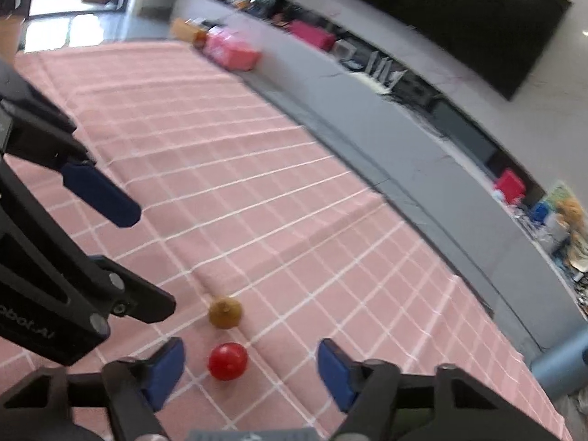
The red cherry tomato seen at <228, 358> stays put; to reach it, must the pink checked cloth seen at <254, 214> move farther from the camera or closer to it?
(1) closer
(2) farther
(1) closer
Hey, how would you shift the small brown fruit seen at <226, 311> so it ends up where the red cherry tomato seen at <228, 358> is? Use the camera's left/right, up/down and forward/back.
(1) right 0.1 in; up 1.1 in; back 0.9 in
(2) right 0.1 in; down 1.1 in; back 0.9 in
(2) right 0.1 in; down 1.1 in; back 0.9 in
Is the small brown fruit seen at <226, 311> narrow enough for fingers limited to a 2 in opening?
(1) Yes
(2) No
(1) Yes
